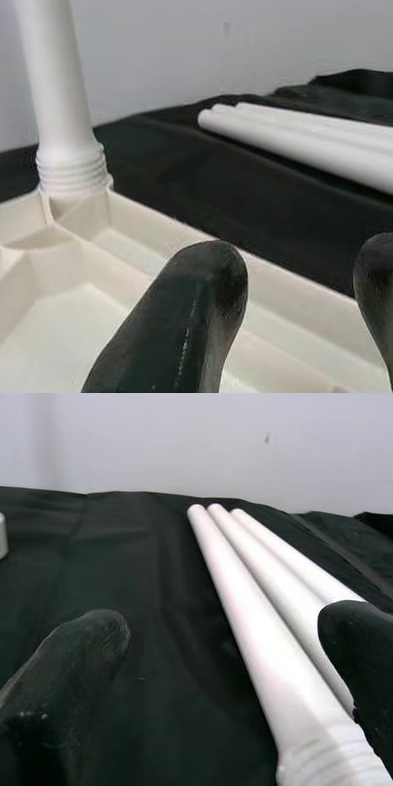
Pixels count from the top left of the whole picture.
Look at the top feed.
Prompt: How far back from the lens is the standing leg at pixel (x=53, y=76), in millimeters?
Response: 346 millimeters

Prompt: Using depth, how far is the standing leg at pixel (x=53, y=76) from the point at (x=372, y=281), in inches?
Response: 12.1 inches

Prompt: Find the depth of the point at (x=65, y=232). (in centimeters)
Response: 32.6 centimeters

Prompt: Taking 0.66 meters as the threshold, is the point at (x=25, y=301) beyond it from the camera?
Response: Nope

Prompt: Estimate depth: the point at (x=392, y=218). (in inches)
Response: 14.1 inches

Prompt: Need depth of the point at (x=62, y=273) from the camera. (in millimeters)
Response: 300 millimeters

